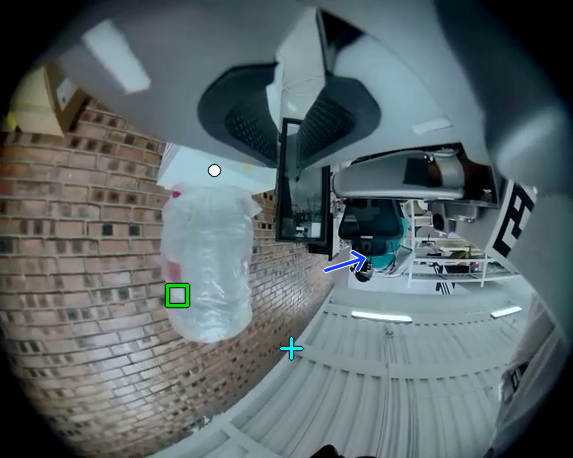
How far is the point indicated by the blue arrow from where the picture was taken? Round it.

Approx. 96 cm

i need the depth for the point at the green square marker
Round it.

Approx. 26 cm

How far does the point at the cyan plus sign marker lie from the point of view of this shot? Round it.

Approx. 139 cm

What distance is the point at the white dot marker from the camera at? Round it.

Approx. 26 cm

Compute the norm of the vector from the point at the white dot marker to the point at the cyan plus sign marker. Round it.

Approx. 196 cm

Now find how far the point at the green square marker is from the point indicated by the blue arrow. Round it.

Approx. 112 cm

